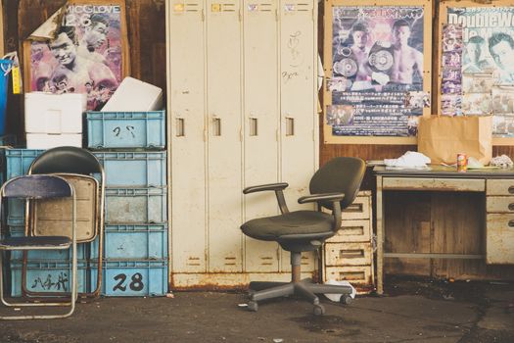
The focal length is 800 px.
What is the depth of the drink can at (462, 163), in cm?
597.7
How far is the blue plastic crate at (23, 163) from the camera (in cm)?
601.2
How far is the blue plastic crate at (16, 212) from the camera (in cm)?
603.1
